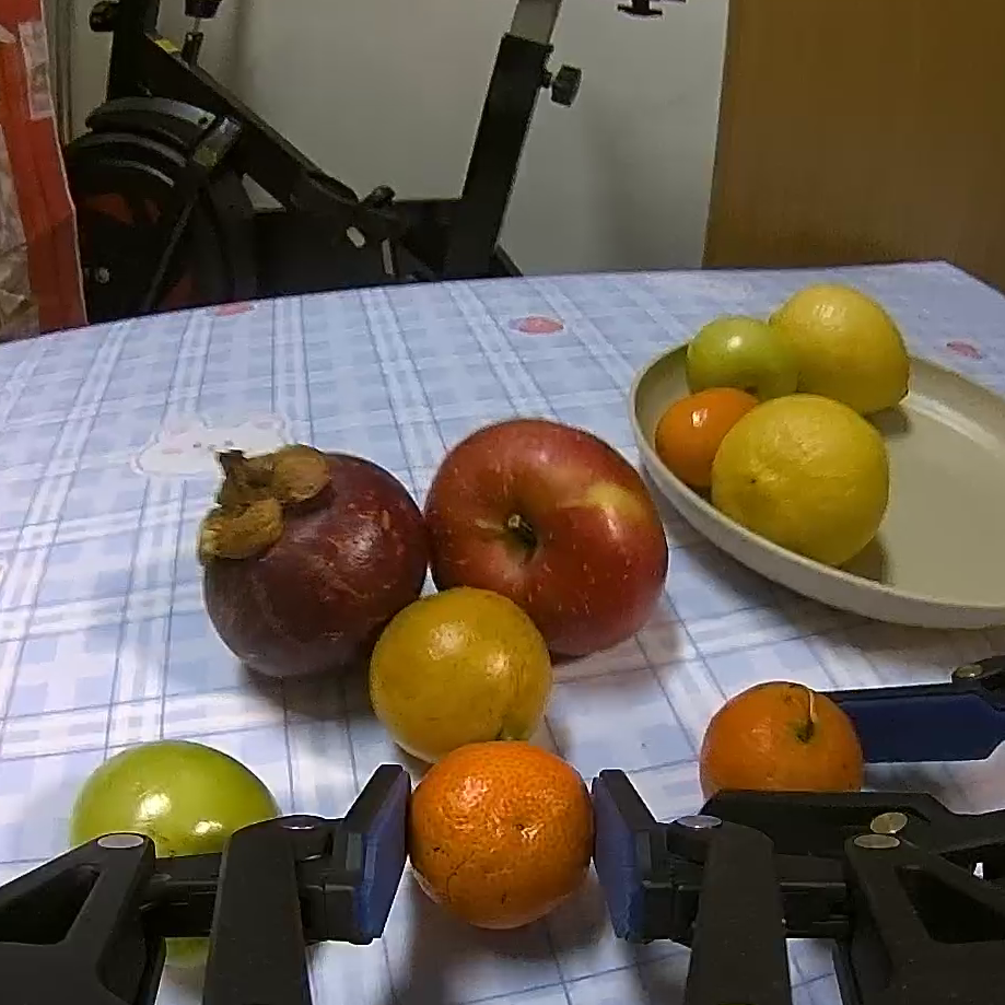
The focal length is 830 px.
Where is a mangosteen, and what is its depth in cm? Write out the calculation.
Position in the image: (315, 563)
Edge pixels: (304, 445), (325, 673)
Size in pixels = sqrt((325 - 304)^2 + (673 - 445)^2) = 229 px
Actual size ≈ 5.8 cm
Depth = focal length * actual size / size in pixels = 830 * 5.8 / 229 = 21.0 cm
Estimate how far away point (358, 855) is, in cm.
10.8
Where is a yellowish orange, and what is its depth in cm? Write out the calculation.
Position in the image: (457, 674)
Edge pixels: (370, 693), (546, 651)
Size in pixels = sqrt((546 - 370)^2 + (693 - 651)^2) = 181 px
Actual size ≈ 4.3 cm
Depth = focal length * actual size / size in pixels = 830 * 4.3 / 181 = 19.7 cm
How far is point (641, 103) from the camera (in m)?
1.080
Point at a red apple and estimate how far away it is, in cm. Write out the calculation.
Position in the image: (548, 533)
Edge pixels: (440, 462), (657, 601)
Size in pixels = sqrt((657 - 440)^2 + (601 - 462)^2) = 258 px
Actual size ≈ 6.9 cm
Depth = focal length * actual size / size in pixels = 830 * 6.9 / 258 = 22.2 cm
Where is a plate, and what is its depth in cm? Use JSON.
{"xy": [1003, 554], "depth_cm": 27.1}
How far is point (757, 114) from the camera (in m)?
0.562
